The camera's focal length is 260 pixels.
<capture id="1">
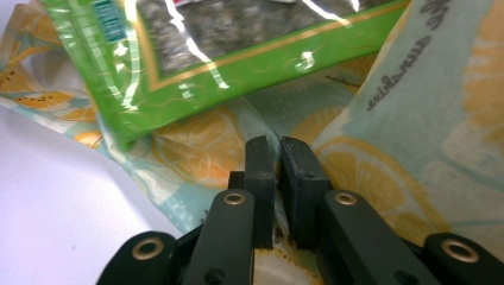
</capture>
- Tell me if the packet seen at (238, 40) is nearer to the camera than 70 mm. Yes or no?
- no
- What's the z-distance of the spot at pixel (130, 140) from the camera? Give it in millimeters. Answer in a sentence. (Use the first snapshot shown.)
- The distance from the camera to the spot at pixel (130, 140) is 94 mm.
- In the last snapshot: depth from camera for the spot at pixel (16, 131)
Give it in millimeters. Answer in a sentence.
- The range from the camera to the spot at pixel (16, 131) is 147 mm.
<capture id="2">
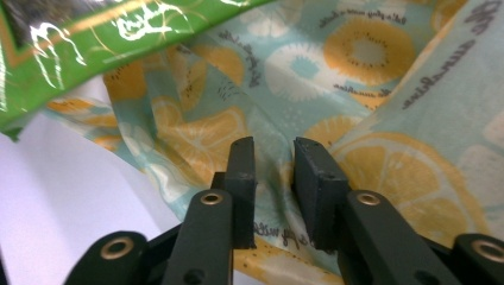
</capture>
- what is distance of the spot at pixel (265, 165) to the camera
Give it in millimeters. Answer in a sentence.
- In camera coordinates, the spot at pixel (265, 165) has a depth of 97 mm.
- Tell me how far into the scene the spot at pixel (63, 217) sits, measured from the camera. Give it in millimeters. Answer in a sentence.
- In camera coordinates, the spot at pixel (63, 217) has a depth of 126 mm.
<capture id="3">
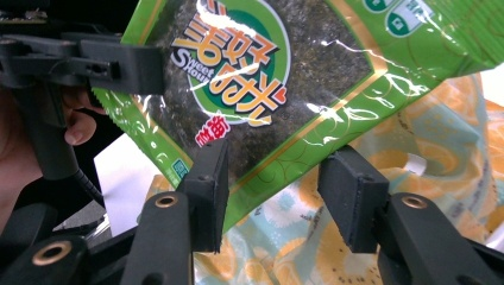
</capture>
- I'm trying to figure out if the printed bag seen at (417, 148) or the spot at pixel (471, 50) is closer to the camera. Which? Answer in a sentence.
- Looking at the printed bag seen at (417, 148) and the spot at pixel (471, 50), what sits nearer the lens is the spot at pixel (471, 50).
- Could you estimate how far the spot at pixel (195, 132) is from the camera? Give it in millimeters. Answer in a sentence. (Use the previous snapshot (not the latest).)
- From the lens, the spot at pixel (195, 132) is about 116 mm away.
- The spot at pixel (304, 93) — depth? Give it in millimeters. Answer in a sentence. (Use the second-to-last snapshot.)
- The camera depth at the spot at pixel (304, 93) is 132 mm.
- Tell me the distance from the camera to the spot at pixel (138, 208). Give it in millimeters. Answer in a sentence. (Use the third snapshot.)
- The picture puts the spot at pixel (138, 208) at a depth of 315 mm.
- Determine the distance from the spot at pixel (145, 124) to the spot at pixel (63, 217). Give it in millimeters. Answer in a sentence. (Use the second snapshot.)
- The spot at pixel (145, 124) and the spot at pixel (63, 217) are 64 mm apart.
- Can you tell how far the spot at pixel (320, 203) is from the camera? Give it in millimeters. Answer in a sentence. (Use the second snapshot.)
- In camera coordinates, the spot at pixel (320, 203) has a depth of 72 mm.
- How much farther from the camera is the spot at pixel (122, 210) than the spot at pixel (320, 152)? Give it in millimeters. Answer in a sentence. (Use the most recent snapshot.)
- Relative to the spot at pixel (320, 152), the spot at pixel (122, 210) is further back by 240 mm.
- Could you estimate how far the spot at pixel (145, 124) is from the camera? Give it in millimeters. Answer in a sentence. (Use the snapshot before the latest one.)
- The spot at pixel (145, 124) has a depth from the camera of 117 mm.
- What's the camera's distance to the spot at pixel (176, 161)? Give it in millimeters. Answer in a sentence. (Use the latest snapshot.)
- The spot at pixel (176, 161) appears at a camera distance of 140 mm.
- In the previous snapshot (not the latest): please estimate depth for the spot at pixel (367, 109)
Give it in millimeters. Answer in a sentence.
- The depth of the spot at pixel (367, 109) is 113 mm.
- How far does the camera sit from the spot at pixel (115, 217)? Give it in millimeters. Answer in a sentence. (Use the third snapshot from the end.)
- The picture puts the spot at pixel (115, 217) at a depth of 117 mm.
